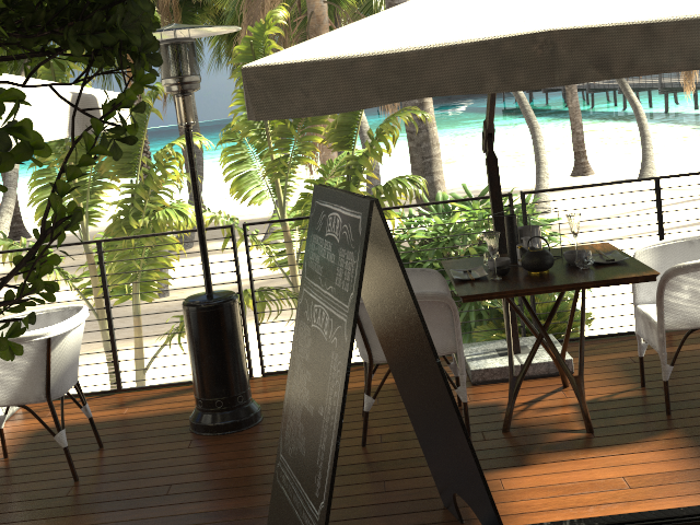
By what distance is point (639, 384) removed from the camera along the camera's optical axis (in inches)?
207

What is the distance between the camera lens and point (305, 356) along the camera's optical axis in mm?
3582

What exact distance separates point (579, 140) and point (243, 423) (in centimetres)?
2976

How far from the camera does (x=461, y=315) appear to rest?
10.3 metres

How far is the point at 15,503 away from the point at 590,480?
8.64 feet

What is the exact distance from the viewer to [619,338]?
20.2 ft

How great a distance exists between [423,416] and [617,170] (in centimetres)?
3520

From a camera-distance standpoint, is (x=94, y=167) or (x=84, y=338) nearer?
(x=94, y=167)

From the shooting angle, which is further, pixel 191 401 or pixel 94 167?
pixel 94 167

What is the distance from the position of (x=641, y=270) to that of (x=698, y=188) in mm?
24328

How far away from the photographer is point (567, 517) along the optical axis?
3.84 m

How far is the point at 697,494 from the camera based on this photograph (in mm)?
3898

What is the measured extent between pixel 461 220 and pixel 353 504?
7.92 metres

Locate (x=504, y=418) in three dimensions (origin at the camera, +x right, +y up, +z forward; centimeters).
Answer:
(76, -76, 483)

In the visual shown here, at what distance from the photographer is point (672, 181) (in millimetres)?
29749

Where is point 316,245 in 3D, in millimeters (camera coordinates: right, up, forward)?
(-123, 64, 3601)

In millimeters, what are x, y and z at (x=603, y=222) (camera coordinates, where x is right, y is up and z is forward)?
(6159, 975, 23515)

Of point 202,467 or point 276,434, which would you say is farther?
point 276,434

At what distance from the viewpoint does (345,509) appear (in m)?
4.16

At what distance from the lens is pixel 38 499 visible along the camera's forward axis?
467 cm

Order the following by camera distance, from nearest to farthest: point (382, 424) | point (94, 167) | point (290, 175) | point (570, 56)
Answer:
point (570, 56)
point (382, 424)
point (94, 167)
point (290, 175)

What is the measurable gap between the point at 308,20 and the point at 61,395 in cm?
1496

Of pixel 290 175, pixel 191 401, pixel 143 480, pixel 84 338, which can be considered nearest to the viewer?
pixel 143 480
